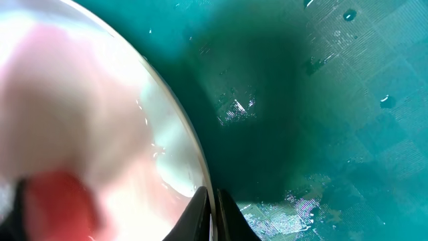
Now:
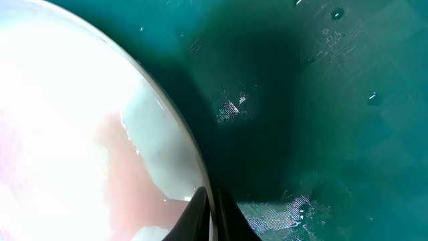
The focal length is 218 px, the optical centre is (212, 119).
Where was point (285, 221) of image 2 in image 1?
[294, 225]
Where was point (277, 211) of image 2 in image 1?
[287, 215]
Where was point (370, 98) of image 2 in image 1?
[382, 100]
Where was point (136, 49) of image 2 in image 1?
[145, 51]
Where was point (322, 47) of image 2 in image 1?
[333, 49]
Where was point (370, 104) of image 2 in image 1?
[382, 107]
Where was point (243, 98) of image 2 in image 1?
[253, 101]
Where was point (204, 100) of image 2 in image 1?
[213, 102]
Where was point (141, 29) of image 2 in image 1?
[150, 31]
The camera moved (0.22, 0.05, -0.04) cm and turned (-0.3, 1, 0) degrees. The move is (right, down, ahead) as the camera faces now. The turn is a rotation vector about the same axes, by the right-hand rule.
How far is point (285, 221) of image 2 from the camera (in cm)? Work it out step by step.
Match in image 1: (294, 225)
Lens distortion: small
With the camera's turn undone = (294, 225) rotated by (0.3, -1, 0) degrees = (289, 223)
Disparity in x = 289 - 285 = 4 px, too small to triangulate
Depth ≈ 9.5 cm
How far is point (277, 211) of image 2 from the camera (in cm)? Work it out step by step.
Match in image 1: (287, 215)
Lens distortion: small
With the camera's turn undone = (287, 215) rotated by (0.3, -1, 0) degrees = (283, 213)
Disparity in x = 283 - 277 = 6 px, too small to triangulate
Depth ≈ 9.4 cm
